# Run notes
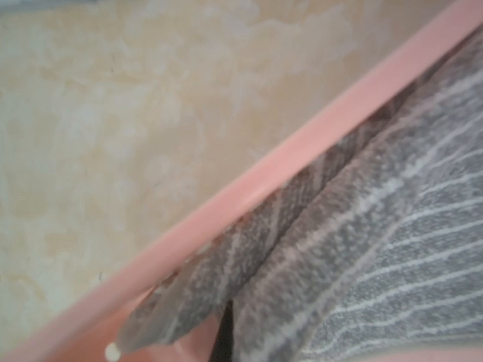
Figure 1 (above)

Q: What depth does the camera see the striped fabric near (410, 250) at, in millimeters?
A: 103 mm.
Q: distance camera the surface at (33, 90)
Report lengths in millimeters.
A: 135 mm.
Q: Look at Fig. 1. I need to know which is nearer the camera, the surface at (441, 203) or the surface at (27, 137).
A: The surface at (441, 203).
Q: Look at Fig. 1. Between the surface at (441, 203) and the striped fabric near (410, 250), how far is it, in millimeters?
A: 26 mm.
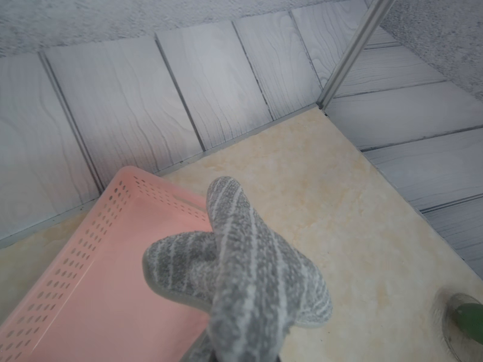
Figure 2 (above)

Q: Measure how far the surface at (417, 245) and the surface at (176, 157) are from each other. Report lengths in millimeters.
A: 588 mm.
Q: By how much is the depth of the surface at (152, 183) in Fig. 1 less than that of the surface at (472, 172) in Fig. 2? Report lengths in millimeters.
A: 366 mm.
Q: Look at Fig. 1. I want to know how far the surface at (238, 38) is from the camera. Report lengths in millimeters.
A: 123 mm.
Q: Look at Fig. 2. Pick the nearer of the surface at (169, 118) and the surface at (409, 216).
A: The surface at (169, 118).
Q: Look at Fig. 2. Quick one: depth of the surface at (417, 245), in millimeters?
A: 485 mm.
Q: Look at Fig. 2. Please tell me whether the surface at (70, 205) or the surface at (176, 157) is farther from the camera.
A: The surface at (176, 157).
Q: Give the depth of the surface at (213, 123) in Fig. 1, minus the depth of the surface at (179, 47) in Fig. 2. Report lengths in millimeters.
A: -181 mm.
